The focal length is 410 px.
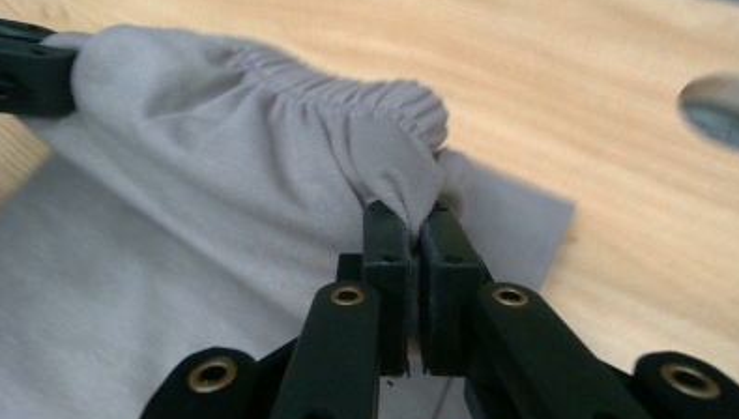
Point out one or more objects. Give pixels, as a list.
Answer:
- gathered band [343,88]

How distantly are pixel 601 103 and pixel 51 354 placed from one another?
0.269 metres

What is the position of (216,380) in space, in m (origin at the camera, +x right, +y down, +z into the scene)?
(-0.022, 0.024, 0.056)

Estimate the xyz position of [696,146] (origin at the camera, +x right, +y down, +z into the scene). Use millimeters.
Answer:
(148, -28, 185)

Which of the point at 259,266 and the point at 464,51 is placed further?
the point at 464,51

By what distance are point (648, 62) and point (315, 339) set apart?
237 mm

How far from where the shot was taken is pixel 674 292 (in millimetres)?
153

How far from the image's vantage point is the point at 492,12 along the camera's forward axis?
0.244m

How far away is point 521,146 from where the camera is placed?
0.631 ft

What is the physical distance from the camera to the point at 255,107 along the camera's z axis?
12.6 centimetres

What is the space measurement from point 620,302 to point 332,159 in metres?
0.124

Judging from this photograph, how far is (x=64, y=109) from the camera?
13.1 centimetres

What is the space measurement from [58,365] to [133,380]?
3.4 cm

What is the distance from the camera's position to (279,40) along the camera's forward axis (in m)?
0.246

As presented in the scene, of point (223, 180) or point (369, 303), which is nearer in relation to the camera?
point (369, 303)

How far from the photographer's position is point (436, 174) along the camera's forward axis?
0.097 meters

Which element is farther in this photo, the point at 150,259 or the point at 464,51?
the point at 464,51

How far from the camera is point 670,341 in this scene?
14.5cm
